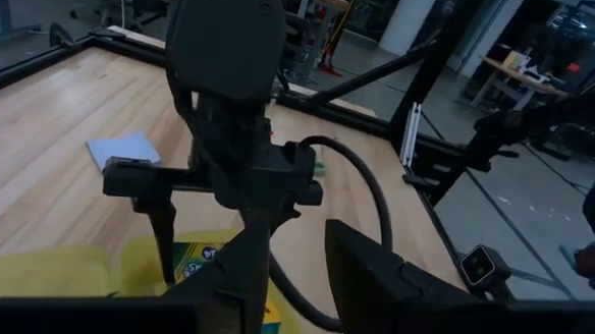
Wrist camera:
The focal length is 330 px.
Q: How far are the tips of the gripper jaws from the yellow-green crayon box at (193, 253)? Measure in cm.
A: 22.5
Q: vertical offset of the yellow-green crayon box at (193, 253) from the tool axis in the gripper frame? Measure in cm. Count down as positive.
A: 11.7
